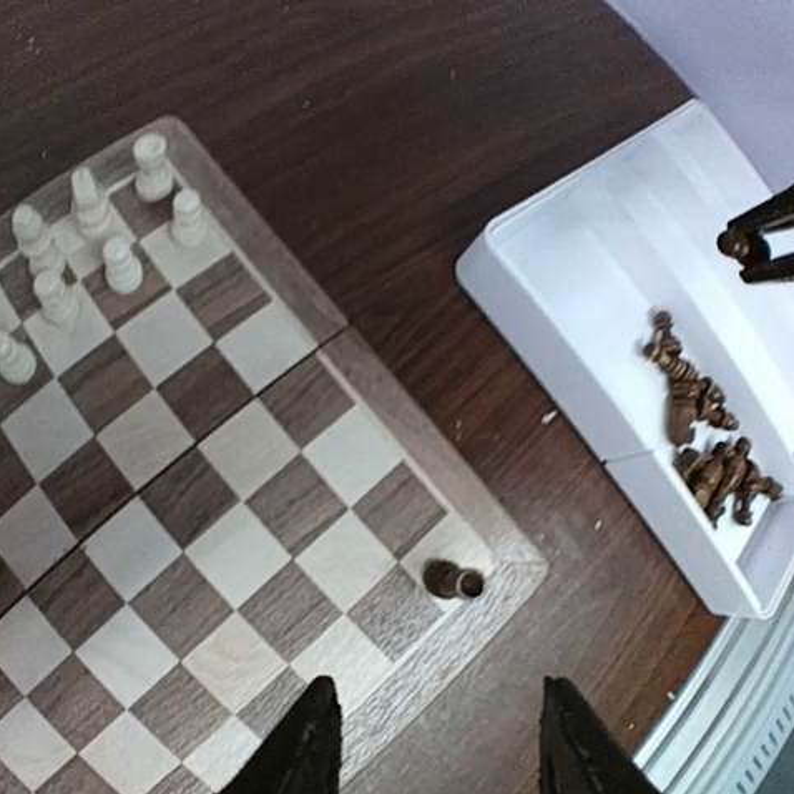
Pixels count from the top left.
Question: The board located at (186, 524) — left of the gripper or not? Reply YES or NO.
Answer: YES

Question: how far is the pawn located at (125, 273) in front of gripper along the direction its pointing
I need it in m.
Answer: Roughly 0.137 meters ahead of the tips.

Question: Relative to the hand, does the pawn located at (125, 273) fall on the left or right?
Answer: Left!

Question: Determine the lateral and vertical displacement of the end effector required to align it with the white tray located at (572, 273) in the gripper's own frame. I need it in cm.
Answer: Go 7.5 centimeters right and 3.3 centimeters up.

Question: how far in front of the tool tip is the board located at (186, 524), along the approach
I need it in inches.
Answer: About 3.8 inches along the axis.

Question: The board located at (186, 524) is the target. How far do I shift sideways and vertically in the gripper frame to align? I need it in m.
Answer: It's 0.097 meters left and 0.032 meters down in the gripper's frame.

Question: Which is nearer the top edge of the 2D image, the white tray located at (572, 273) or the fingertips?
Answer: The white tray located at (572, 273) is closer to the top edge than the fingertips.

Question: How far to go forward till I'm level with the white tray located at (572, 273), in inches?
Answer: Estimated 10.2 inches.

